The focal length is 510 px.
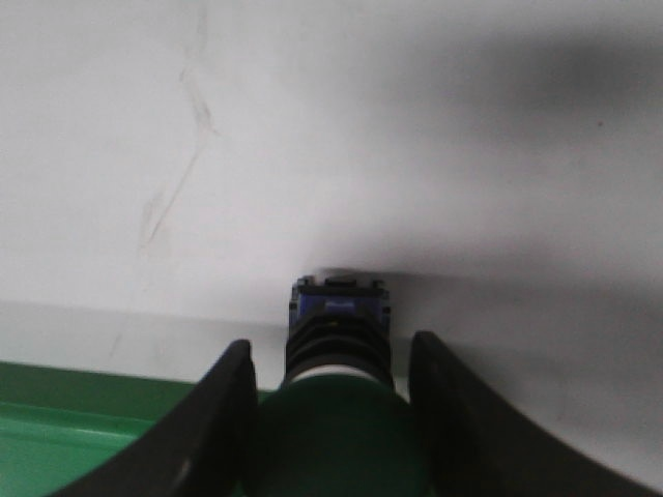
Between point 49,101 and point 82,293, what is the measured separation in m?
0.07

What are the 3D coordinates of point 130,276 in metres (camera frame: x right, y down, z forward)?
(-0.069, 0.014, 0.179)

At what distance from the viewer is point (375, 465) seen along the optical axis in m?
0.10

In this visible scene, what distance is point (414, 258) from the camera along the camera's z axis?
0.17 metres

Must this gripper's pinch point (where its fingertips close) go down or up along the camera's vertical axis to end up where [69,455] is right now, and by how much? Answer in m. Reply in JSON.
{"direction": "down", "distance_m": 0.051}

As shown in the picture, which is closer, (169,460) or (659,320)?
(169,460)

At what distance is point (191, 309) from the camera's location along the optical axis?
17.8 centimetres

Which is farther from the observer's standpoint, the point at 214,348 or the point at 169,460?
the point at 214,348

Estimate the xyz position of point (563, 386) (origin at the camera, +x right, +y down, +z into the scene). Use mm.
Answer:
(77, 49, 168)

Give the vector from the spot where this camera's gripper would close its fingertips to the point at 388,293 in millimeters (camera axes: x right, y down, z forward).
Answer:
(17, -13, 52)

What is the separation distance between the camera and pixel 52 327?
0.18 metres

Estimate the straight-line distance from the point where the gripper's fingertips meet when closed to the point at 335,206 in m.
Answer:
0.06

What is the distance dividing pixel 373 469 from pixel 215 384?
0.03m

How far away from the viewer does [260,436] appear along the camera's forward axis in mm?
97

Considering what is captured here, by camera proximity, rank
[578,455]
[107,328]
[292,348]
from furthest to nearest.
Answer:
1. [107,328]
2. [292,348]
3. [578,455]

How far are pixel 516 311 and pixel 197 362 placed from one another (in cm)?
11.0

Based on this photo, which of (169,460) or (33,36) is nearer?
(169,460)

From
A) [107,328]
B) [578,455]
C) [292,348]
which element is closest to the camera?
[578,455]

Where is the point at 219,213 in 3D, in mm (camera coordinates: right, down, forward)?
(-37, -8, 171)

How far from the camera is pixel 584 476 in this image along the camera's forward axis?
63mm

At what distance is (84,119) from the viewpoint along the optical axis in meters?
0.17

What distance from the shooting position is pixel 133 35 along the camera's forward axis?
0.535 feet

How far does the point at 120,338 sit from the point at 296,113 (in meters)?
0.10

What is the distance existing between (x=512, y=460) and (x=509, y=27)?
0.12 metres

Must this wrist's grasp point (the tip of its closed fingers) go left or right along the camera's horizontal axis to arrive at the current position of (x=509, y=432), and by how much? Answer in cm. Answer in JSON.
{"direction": "right", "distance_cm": 2.3}

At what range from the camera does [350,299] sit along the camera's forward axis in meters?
0.15
